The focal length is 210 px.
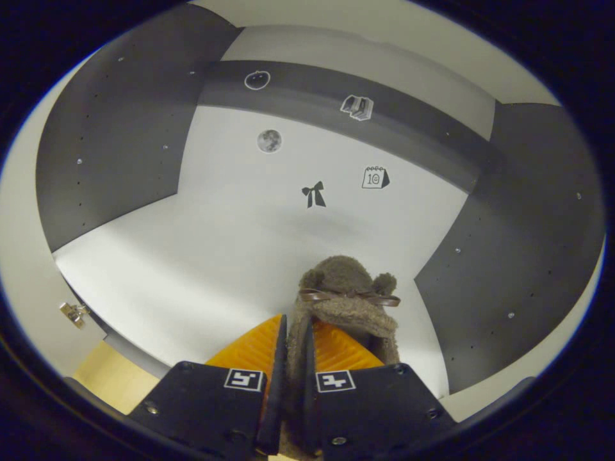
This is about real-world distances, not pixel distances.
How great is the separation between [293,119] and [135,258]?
0.996 feet

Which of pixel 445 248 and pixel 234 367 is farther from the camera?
pixel 445 248

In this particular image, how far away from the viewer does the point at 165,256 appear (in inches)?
7.92

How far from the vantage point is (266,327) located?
0.12 metres

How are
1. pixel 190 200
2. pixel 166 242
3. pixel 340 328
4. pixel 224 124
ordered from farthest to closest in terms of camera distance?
pixel 190 200
pixel 224 124
pixel 166 242
pixel 340 328

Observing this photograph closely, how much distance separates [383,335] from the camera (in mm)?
111

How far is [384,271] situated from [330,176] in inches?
8.25

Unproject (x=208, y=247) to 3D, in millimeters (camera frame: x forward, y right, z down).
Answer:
(249, -131, 25)

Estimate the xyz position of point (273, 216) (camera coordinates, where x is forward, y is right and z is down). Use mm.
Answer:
(341, -56, -26)

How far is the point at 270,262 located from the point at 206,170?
8.80 inches

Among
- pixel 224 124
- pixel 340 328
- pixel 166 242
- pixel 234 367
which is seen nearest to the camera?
pixel 234 367

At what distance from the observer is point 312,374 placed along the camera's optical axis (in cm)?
6.8

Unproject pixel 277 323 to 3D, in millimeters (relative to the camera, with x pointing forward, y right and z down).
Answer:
(126, -20, 72)

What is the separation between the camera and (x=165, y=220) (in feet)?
0.87

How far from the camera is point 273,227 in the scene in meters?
0.35

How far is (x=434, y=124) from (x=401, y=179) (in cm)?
11.9

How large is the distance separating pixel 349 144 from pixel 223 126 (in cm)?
20.7

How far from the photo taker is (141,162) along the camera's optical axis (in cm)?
21.3

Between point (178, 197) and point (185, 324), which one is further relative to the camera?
point (178, 197)

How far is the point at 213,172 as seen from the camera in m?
0.32

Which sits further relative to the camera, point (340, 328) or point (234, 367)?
point (340, 328)

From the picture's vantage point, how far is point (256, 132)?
0.28m

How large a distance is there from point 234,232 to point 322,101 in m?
0.26
